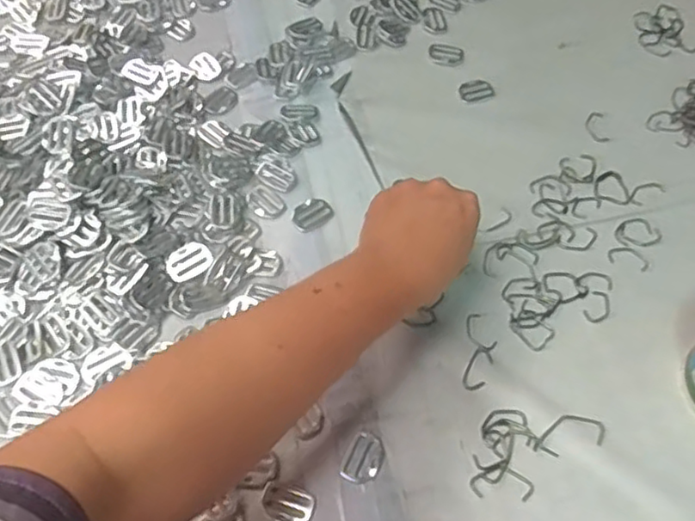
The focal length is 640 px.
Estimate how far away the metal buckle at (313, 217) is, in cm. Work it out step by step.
Edges: (294, 225), (329, 203)
Physical size: about 3.3 cm
Apparent size = sqrt((329 - 294)^2 + (225 - 203)^2) = 41 px
Distance = focal length * physical size / apparent size = 640 * 3.3 / 41 = 51.5 cm
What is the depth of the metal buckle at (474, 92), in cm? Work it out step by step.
Edges: (459, 95), (493, 86)
Physical size: about 3.3 cm
Apparent size = sqrt((493 - 459)^2 + (95 - 86)^2) = 35 px
Distance = focal length * physical size / apparent size = 640 * 3.3 / 35 = 60.3 cm
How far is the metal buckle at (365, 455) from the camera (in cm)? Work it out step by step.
Edges: (376, 435), (351, 483)
Physical size: about 3.6 cm
Apparent size = sqrt((376 - 351)^2 + (483 - 435)^2) = 54 px
Distance = focal length * physical size / apparent size = 640 * 3.6 / 54 = 42.7 cm
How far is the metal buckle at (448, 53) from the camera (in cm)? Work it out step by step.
Edges: (428, 53), (464, 57)
Physical size: about 3.5 cm
Apparent size = sqrt((464 - 428)^2 + (57 - 53)^2) = 36 px
Distance = focal length * physical size / apparent size = 640 * 3.5 / 36 = 62.2 cm
